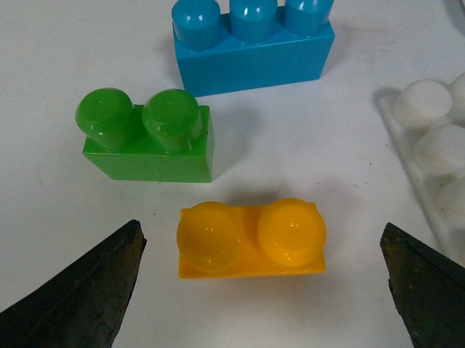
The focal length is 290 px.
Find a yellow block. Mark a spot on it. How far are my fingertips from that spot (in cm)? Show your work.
Where the fingertips would meet: at (260, 230), depth ≈ 10.2 cm
Yellow block: at (251, 240), depth ≈ 12.3 cm
Ahead = object depth - fingertip depth = 12.3 - 10.2 = 2.1 cm
Right of the fingertips ≈ -0.2 cm
Down from the fingertips ≈ 0.8 cm
Distance = sqrt(ahead^2 + right^2 + down^2) = sqrt(2.1^2 + (-0.2)^2 + 0.8^2) = 2.3 cm
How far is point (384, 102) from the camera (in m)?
0.194
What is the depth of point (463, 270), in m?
0.075
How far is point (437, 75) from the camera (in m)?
0.209
